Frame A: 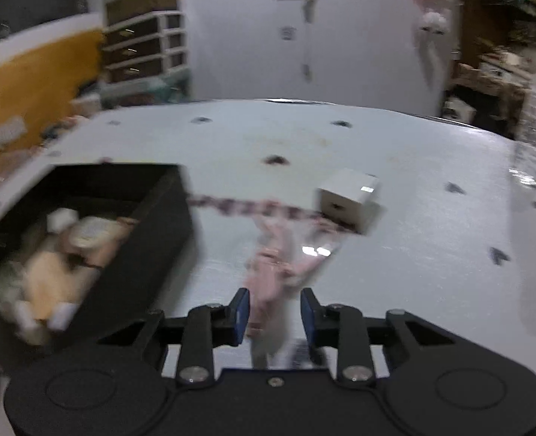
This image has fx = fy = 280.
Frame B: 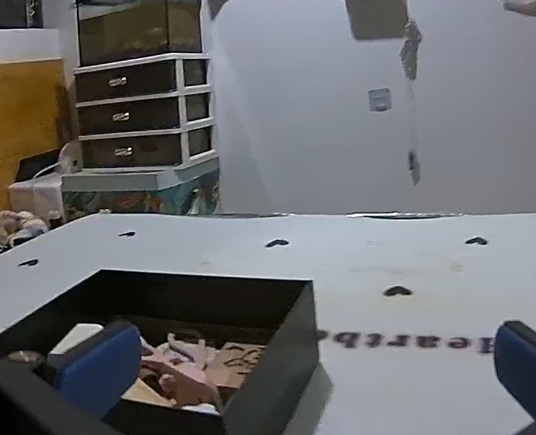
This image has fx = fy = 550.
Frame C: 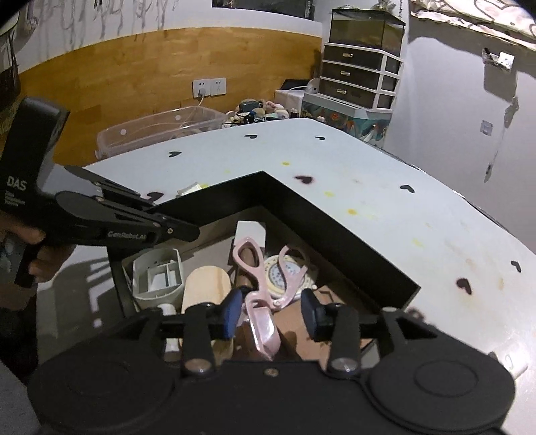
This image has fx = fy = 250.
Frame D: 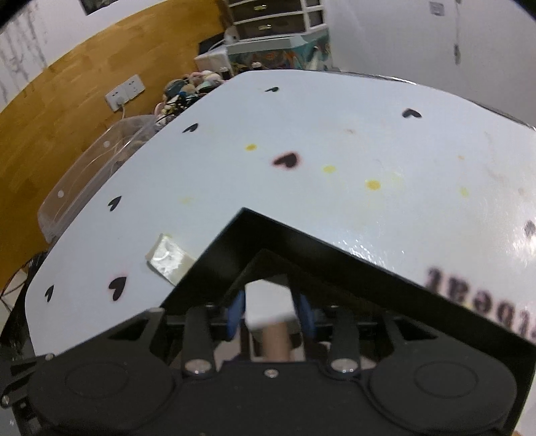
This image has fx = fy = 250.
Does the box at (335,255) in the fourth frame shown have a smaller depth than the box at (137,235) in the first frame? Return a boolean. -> true
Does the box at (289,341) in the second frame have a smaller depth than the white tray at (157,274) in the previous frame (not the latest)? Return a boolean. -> false
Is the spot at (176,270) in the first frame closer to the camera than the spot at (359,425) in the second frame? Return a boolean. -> true
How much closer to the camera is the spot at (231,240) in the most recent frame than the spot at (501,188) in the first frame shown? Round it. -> 5 inches
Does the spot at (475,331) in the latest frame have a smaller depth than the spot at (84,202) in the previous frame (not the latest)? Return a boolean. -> true
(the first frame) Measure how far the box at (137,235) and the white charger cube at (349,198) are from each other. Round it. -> 7 inches
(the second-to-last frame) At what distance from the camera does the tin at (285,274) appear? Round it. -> 9 inches
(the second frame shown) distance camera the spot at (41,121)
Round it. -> 63 inches
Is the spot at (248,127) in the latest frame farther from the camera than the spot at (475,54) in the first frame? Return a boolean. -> false
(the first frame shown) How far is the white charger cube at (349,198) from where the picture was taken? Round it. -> 9 inches
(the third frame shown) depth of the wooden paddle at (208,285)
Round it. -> 8 inches
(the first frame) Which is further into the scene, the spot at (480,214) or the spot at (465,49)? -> the spot at (465,49)
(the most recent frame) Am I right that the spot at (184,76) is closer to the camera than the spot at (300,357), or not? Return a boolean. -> false
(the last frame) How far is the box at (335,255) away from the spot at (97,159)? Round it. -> 30 inches
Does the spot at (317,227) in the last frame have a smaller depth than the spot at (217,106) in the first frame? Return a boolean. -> true
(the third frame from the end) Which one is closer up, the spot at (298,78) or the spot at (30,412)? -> the spot at (30,412)
